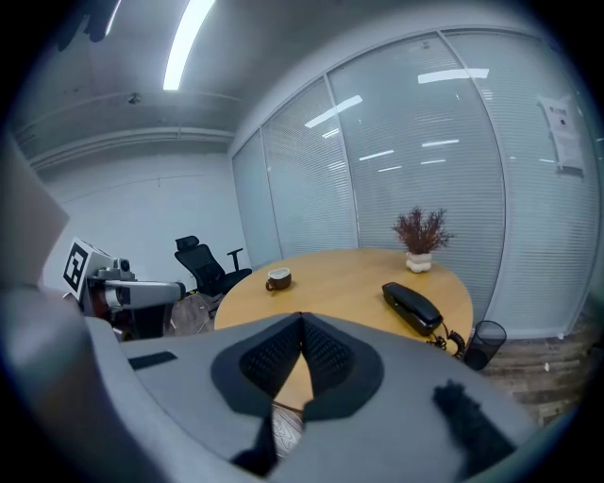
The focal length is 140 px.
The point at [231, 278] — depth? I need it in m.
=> The depth is 1.557m.
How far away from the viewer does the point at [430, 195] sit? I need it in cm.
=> Around 68.8cm.
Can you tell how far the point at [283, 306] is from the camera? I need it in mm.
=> The camera is 441mm from the point at [283, 306].
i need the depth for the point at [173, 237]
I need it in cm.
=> Depth: 175.7cm.
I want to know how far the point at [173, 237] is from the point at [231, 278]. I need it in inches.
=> approx 50.9in
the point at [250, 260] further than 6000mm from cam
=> No.
